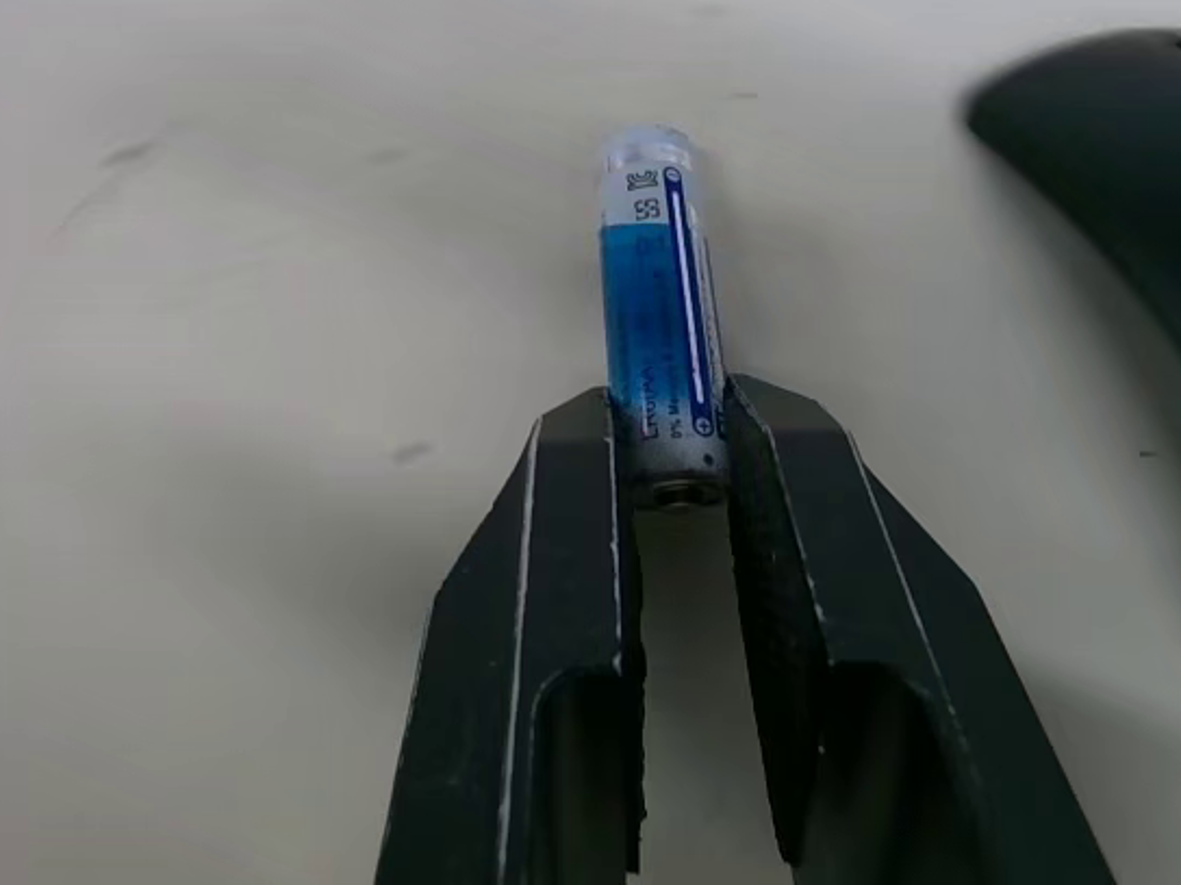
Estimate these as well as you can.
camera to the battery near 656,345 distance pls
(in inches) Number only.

3.8

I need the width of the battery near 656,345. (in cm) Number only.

1.3

